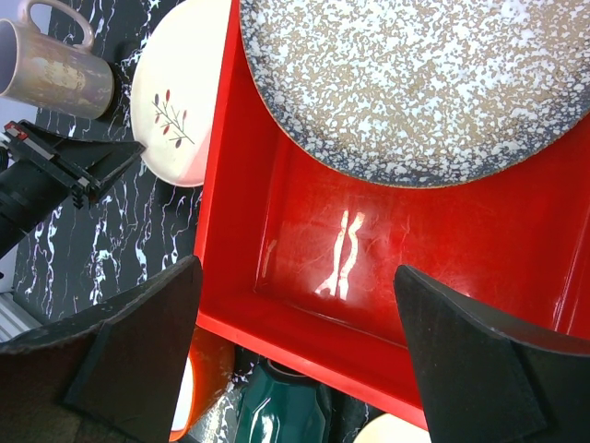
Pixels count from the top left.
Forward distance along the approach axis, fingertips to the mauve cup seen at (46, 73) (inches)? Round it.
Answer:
Around 13in
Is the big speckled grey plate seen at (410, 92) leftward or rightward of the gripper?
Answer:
Right
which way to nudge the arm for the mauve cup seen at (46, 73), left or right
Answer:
Left
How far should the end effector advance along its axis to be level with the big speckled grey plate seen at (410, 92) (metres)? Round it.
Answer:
Around 0.16m
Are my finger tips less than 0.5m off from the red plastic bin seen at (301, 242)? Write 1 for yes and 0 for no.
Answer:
1
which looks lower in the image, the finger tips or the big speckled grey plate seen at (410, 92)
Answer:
The finger tips
